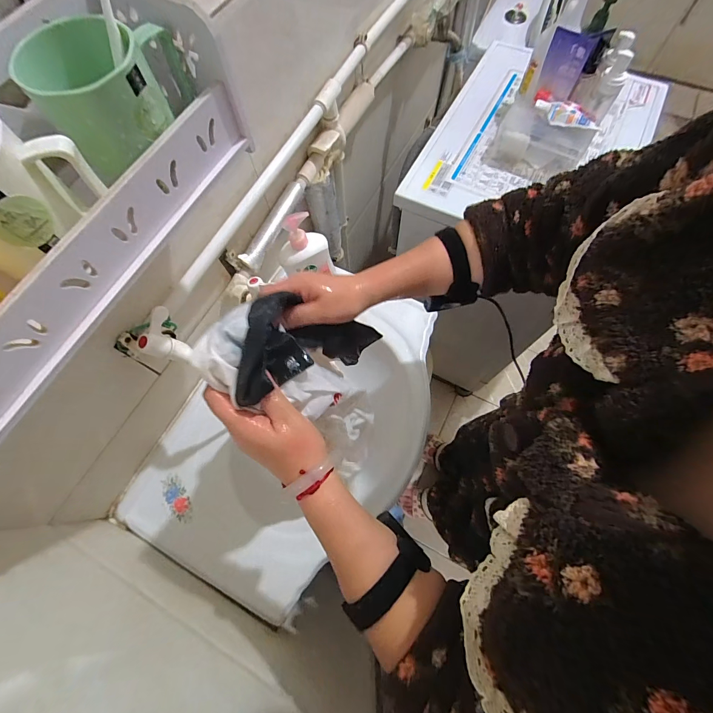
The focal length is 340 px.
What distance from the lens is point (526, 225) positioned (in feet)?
1.173

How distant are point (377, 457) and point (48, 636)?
44.9cm

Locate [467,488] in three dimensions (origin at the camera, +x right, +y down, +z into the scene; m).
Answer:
(0.179, 0.213, 0.556)

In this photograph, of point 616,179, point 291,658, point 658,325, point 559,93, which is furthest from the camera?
point 559,93

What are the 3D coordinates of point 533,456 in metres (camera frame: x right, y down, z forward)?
(0.107, 0.060, 0.207)

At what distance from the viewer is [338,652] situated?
56.8 cm

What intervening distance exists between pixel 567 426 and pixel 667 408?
4.9cm

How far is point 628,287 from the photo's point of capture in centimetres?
20.0

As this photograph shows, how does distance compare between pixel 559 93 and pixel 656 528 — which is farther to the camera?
pixel 559 93

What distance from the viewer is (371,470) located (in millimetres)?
611

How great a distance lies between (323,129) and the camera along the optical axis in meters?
0.646

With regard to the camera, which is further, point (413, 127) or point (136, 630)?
point (413, 127)

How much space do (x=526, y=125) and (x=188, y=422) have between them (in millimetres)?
886

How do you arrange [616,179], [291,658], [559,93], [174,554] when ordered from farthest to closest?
[559,93] → [174,554] → [291,658] → [616,179]

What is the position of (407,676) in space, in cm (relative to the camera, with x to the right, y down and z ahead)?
(3.7, 23.4, 25.2)

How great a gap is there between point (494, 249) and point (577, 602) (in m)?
0.324

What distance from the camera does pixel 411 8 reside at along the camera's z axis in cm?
80.7

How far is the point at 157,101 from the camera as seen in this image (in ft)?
0.879

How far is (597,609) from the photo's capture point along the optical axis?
0.161 m

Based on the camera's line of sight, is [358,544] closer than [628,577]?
No

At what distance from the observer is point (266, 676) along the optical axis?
1.386ft

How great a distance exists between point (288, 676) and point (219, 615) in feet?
0.416

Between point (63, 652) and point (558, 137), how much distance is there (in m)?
1.037
